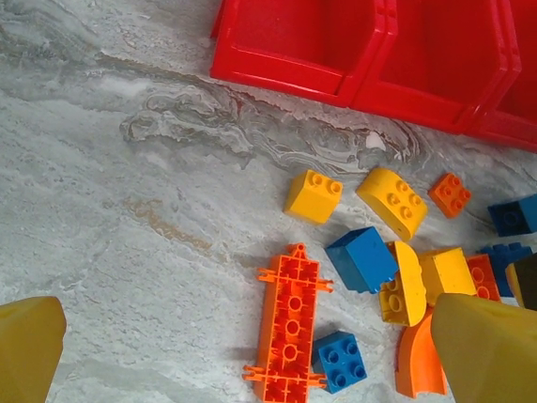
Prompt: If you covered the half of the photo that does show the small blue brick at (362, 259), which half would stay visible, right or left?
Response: left

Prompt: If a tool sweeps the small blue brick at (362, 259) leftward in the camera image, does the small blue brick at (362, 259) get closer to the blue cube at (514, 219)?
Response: no

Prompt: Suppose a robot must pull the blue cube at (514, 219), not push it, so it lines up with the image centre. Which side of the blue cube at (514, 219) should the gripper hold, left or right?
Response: left

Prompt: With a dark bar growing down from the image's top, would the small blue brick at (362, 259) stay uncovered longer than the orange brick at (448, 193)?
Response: yes

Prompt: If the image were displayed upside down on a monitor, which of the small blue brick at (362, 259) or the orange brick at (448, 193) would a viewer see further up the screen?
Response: the small blue brick

